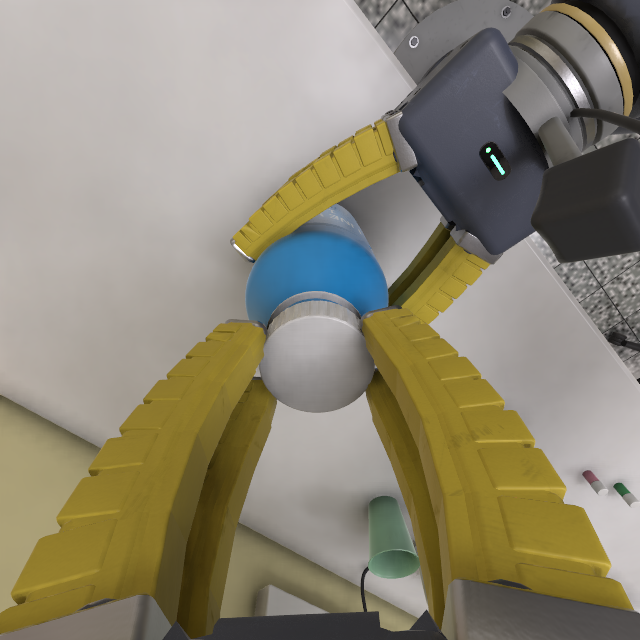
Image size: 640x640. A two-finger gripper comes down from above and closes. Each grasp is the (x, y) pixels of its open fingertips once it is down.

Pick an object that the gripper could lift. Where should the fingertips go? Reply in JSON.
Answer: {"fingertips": [[578, 482], [602, 471]]}

